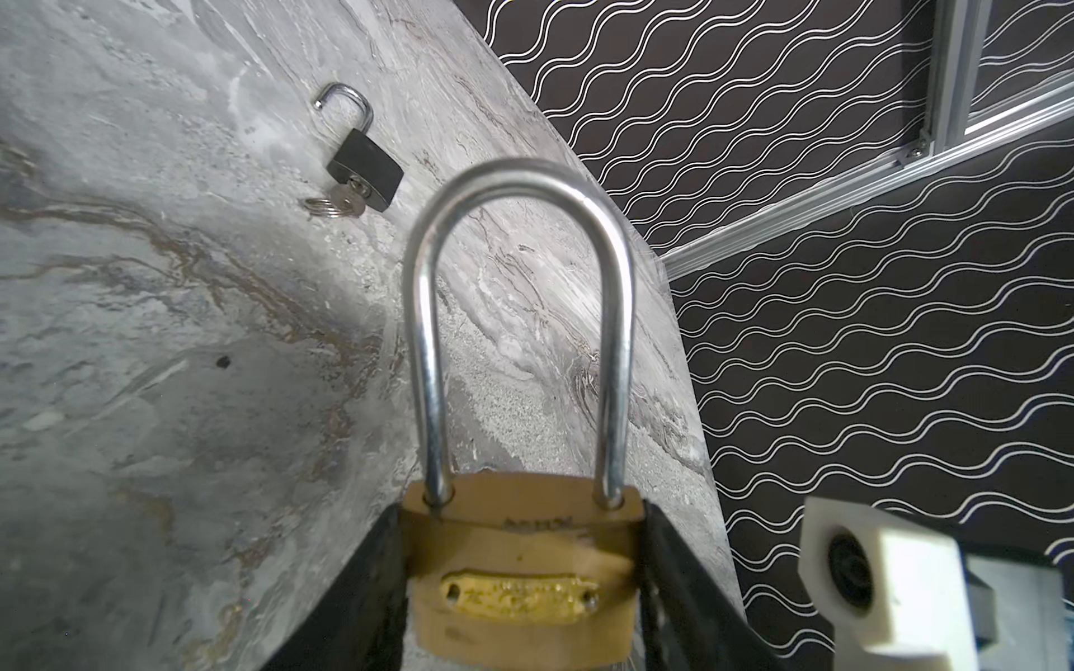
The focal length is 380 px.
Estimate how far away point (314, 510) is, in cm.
13.6
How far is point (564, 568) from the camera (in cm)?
8.1
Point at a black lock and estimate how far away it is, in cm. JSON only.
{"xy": [363, 166], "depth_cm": 18.9}
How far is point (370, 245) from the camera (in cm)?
19.2
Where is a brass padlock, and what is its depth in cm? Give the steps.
Pixel: (520, 543)
Edges: (417, 414), (627, 414)
Apparent size = 627 - 417 = 210 px
Physical size ≈ 4.7 cm
Distance from the camera = focal length · physical size / apparent size = 380 · 4.7 / 210 = 8.5 cm
